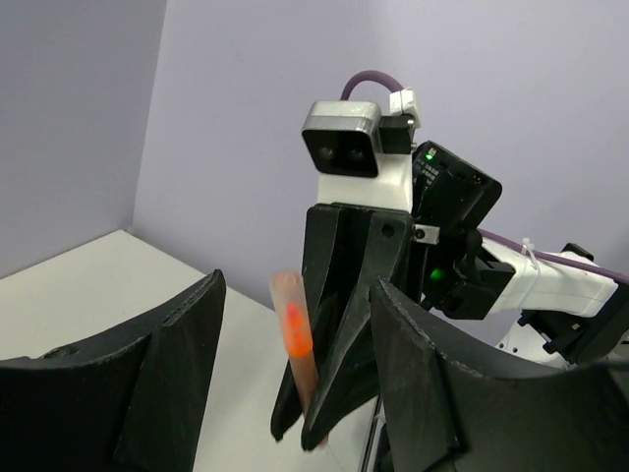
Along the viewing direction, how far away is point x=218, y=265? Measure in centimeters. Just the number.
93.1
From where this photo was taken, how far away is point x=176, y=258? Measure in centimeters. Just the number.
96.6
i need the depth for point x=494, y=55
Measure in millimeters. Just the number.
614
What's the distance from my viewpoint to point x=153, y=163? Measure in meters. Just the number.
0.893
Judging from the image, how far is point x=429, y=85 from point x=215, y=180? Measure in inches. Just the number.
18.9
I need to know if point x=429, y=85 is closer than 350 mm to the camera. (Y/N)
N
